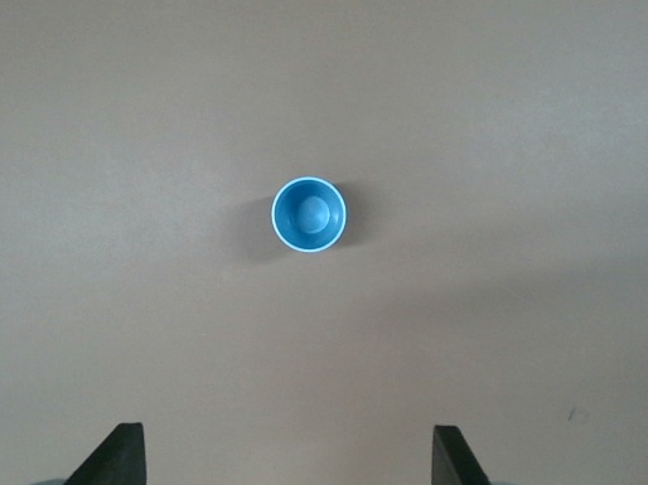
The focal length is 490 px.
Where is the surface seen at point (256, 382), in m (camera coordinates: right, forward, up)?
(-0.087, 0.623, -0.182)

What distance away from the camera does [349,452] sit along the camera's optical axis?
0.631m

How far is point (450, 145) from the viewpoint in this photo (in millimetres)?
616

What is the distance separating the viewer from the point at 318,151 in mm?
612

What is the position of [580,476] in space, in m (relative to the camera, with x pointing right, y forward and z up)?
(0.347, 0.641, -0.317)

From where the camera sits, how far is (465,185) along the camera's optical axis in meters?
0.619

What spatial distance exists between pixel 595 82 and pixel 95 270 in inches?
26.30

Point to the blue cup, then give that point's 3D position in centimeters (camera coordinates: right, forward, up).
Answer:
(310, 214), at (-1.6, 58.9, 3.2)

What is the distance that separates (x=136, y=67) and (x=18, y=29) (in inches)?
5.78

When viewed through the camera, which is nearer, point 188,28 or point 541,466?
point 188,28

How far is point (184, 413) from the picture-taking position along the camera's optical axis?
2.040 feet

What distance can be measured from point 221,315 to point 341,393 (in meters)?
0.185

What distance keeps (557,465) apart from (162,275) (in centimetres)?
58.0

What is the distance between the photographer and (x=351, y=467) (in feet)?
2.073

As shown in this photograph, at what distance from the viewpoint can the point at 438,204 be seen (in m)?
0.619

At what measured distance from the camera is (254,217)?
0.613 meters
